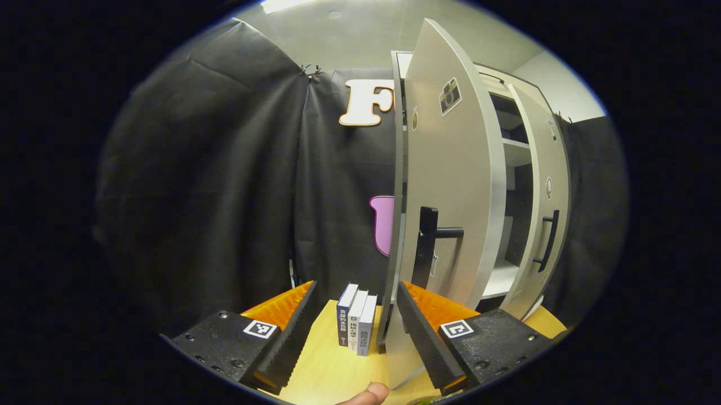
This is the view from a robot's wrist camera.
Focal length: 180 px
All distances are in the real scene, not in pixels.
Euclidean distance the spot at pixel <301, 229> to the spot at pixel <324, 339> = 53.7 cm.
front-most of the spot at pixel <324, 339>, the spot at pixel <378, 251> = The spot at pixel <324, 339>.
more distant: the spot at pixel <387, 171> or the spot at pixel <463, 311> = The spot at pixel <387, 171>.
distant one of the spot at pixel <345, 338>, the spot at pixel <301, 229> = The spot at pixel <301, 229>.
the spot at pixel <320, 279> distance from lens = 76.8 cm.
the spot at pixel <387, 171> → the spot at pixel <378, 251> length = 38.6 cm.
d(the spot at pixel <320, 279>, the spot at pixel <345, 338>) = 36.6 cm.
